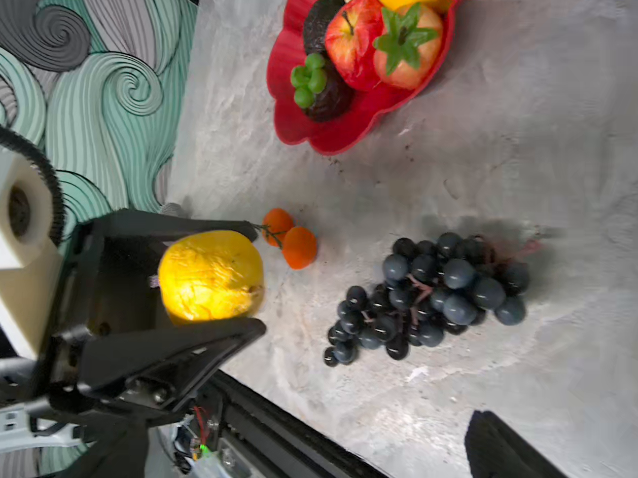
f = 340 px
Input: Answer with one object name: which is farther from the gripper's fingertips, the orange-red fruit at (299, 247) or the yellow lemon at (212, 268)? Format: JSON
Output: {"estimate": "orange-red fruit"}
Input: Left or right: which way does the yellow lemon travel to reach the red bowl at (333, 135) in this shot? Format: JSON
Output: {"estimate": "right"}
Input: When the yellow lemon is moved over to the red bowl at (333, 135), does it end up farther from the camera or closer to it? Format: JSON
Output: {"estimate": "farther"}
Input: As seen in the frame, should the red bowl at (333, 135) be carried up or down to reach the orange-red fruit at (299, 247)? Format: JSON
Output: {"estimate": "down"}
